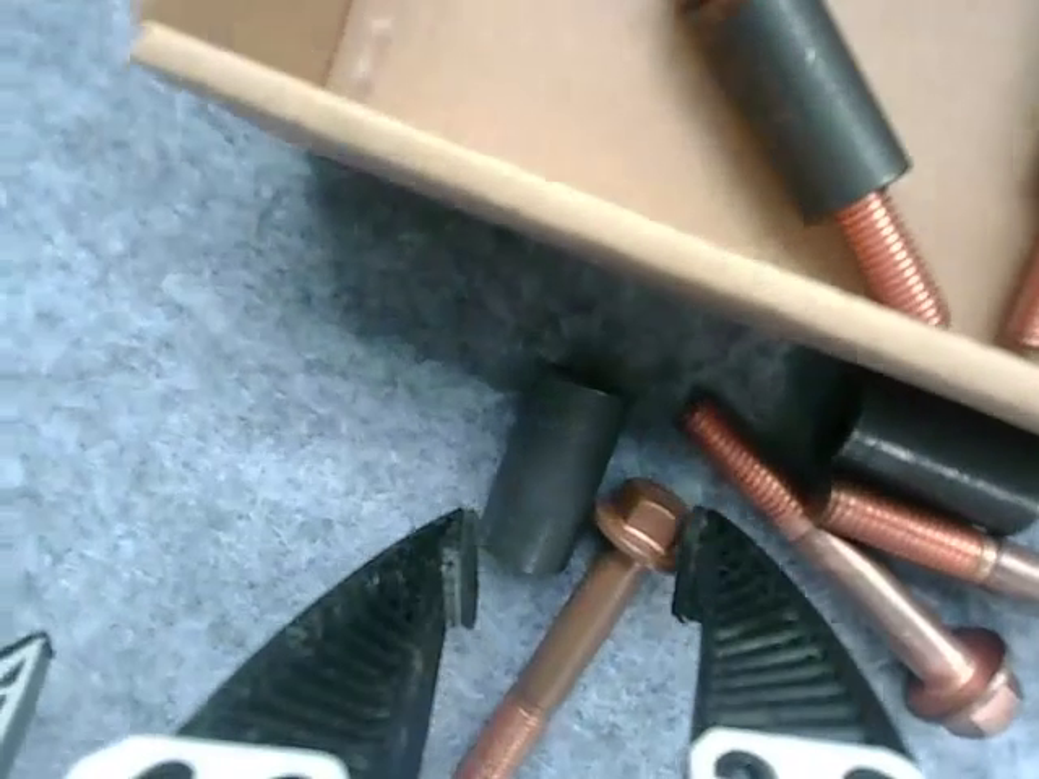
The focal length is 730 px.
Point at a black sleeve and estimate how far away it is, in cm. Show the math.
Position in the image: (552, 471)
Opposite edges: (517, 574), (586, 369)
Size in the image = sqrt((586 - 517)**2 + (574 - 369)**2) = 216 px
Real size ~ 3.9 cm
Depth = focal length * real size / size in the image = 730 * 3.9 / 216 = 13.2 cm
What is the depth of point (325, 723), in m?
0.080
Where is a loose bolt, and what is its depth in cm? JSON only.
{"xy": [560, 641], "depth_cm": 13.3}
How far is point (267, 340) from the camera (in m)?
0.140
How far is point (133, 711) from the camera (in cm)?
15.1
